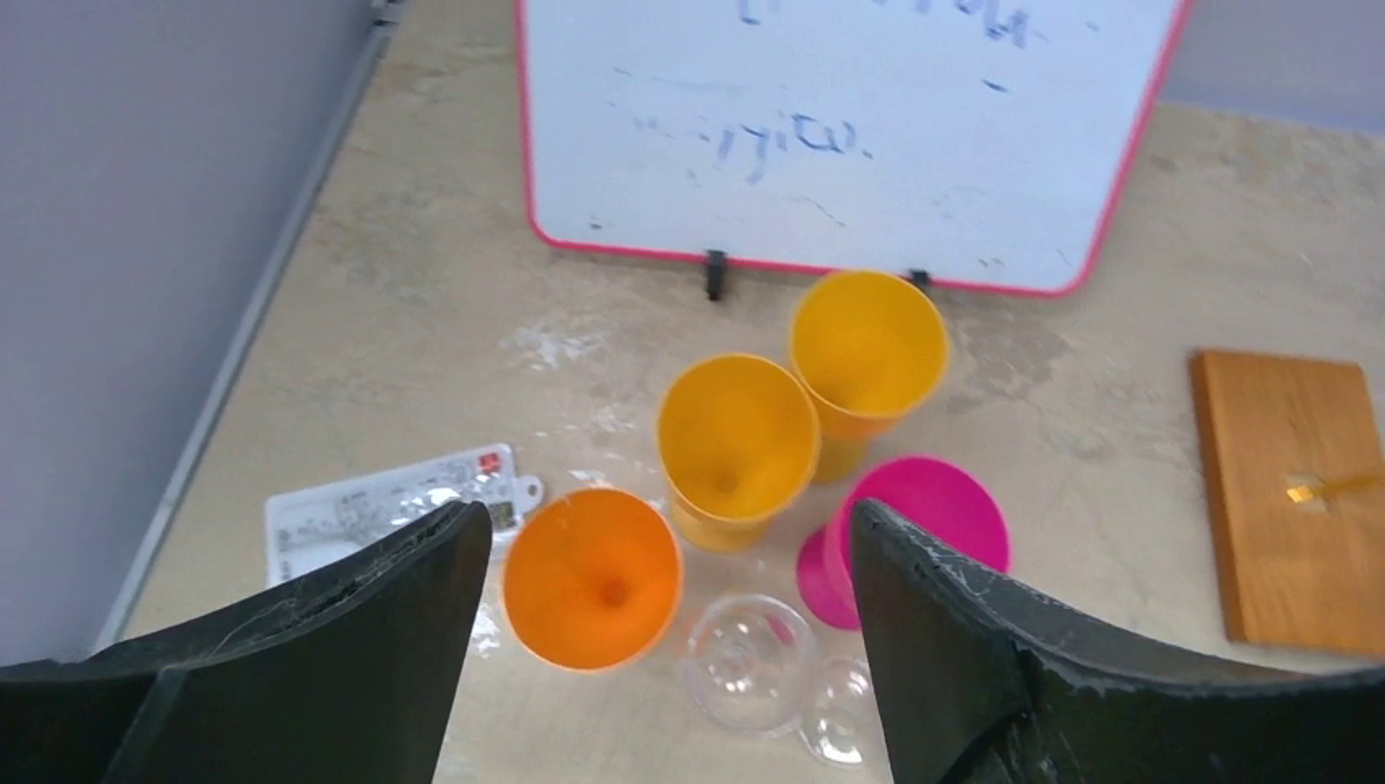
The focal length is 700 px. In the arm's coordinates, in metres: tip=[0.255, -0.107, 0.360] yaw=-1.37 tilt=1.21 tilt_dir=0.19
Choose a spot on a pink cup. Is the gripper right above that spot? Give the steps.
Pink cup: pixel (935, 494)
Where the gripper would land: (672, 604)
Gap right in the image ≈ 0.133 m
Gap up in the image ≈ 0.057 m
Image right, in the arm's axes = (cos(yaw), sin(yaw)) = (cos(-1.37), sin(-1.37)) = (0.199, -0.980)
Image up, in the arm's axes = (-sin(yaw), cos(yaw)) = (0.980, 0.199)
Move = gap right × image right + gap up × image up = 0.133 × (0.199, -0.980) + 0.057 × (0.980, 0.199) = (0.082, -0.119) m
New position = tip + move = (0.255, -0.107) + (0.082, -0.119) = (0.337, -0.226) m
Distance to move = √(0.082² + (-0.119)²) = 0.145 m
Lined up (within 0.02 m)? 0.145 ≥ 0.02, so no
